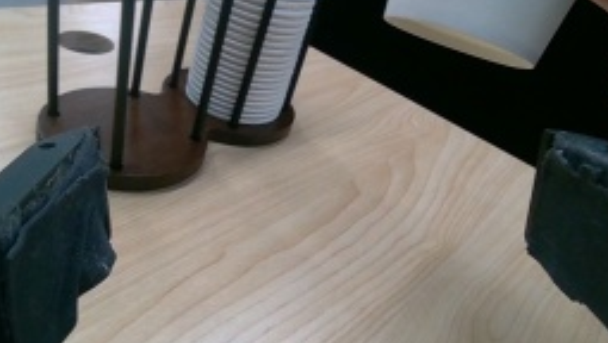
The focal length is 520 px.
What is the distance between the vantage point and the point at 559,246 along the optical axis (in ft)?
0.313

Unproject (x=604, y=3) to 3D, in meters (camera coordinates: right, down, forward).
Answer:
(0.120, -0.067, 0.211)

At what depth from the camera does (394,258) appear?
320mm

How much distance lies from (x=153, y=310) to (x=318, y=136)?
0.735 ft

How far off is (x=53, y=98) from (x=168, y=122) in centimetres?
7.5

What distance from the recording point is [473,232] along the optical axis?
0.372 metres

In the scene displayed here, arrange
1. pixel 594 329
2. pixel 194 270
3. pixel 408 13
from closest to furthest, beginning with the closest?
pixel 408 13, pixel 194 270, pixel 594 329

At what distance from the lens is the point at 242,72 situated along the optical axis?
35.0 cm

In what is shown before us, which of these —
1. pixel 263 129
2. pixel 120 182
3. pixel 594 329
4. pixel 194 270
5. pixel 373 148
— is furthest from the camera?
pixel 373 148

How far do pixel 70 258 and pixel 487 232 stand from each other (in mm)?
341

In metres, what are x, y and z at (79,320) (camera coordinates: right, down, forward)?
(-0.096, 0.064, 0.217)

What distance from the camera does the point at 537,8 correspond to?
16.1 centimetres

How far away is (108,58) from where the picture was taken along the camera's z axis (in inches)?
16.76

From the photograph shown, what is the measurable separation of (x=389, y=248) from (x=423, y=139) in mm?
179

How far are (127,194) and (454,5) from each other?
0.207m

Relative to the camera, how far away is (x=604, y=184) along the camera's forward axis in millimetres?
84

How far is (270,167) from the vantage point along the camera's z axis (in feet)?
1.186

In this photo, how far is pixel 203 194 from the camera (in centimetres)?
31.3

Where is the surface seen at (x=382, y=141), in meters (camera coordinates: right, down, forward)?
(0.066, -0.026, 0.449)

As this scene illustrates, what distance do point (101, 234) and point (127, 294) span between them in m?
0.155

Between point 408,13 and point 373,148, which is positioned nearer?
point 408,13

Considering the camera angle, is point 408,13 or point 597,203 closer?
point 597,203

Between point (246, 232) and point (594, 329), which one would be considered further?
point (594, 329)
